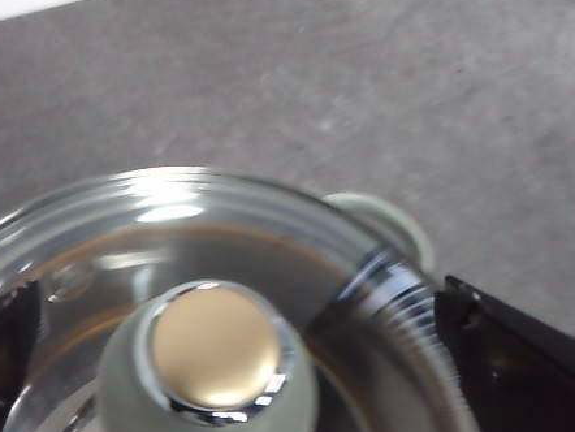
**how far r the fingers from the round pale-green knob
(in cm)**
5.2 cm

